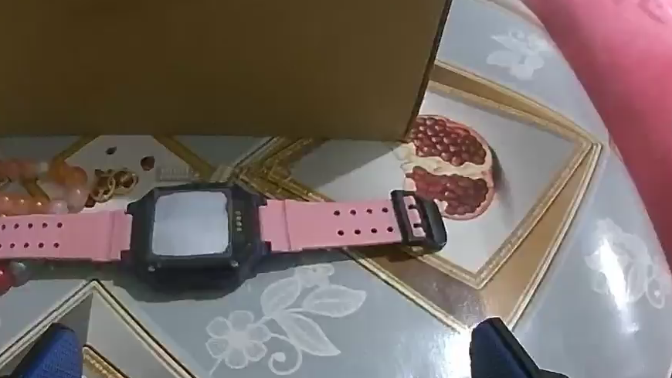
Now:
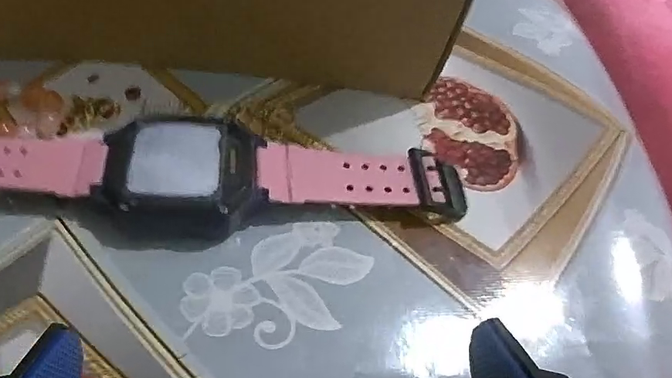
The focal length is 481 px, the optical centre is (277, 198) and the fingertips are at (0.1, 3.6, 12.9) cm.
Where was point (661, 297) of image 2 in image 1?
[635, 298]
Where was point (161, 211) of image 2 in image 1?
[182, 268]
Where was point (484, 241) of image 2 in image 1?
[463, 266]
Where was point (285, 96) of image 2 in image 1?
[280, 153]
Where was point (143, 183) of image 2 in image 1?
[165, 246]
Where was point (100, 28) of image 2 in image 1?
[110, 105]
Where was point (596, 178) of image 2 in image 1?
[569, 193]
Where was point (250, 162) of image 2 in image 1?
[254, 220]
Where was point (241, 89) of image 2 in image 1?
[241, 150]
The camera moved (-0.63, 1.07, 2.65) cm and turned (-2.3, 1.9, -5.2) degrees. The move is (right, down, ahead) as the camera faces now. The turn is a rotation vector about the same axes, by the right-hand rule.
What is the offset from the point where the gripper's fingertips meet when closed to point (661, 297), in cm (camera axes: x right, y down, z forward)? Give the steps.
Same point in image 1: (635, 298)
Lens distortion: too large to triangulate
Depth: about 14.7 cm
Right of the camera: about 15.8 cm
Down from the camera: about 4.1 cm
Offset = (right, down, depth) - fingertips = (15.8, 4.1, 14.7) - (0.1, 3.6, 12.9) = (15.7, 0.5, 1.8) cm
Between the fingers? no
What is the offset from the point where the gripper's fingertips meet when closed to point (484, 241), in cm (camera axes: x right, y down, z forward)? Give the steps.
Same point in image 1: (463, 266)
Lens distortion: large, but it mostly cancels out here
Without the rotation = (463, 266) rotated by (2.3, -1.9, 5.2) degrees = (438, 261)
Parallax in x = 438 - 484 = -46 px
Pixels from centre = 438 - 277 = 161 px
Depth = (focal length * move right - pixels from centre * move ahead) / parallax = (481 * (-0.63) - 161 * 2.65) / (-46) = (-303.03 - 426.65) / (-46) = -729.68 / (-46) = 15.9 cm
Right of the camera: about 7.3 cm
Down from the camera: about 1.5 cm
Offset = (right, down, depth) - fingertips = (7.3, 1.5, 15.9) - (0.1, 3.6, 12.9) = (7.2, -2.1, 3.0) cm
Between the fingers? no
